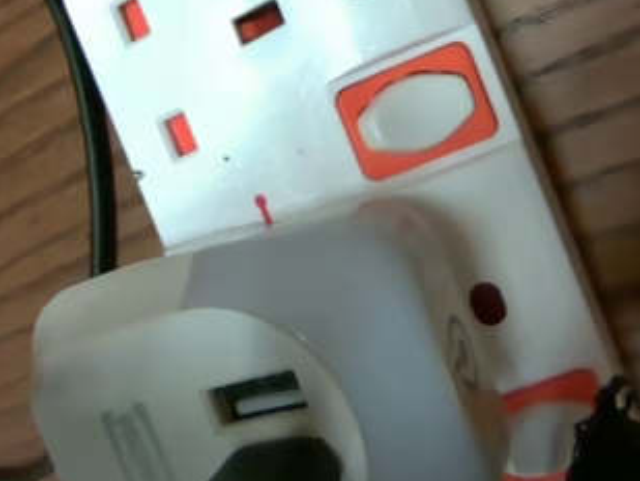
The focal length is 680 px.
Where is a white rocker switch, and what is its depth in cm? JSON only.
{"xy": [419, 110], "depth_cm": 10.3}
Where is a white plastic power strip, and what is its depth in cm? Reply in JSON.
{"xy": [280, 57], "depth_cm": 10.9}
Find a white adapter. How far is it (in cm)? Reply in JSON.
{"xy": [220, 347], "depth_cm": 8.4}
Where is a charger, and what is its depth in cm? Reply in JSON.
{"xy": [404, 345], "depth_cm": 7.8}
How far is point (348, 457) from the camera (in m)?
0.08
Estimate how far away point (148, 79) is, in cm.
12.1
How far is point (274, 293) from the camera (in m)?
0.08
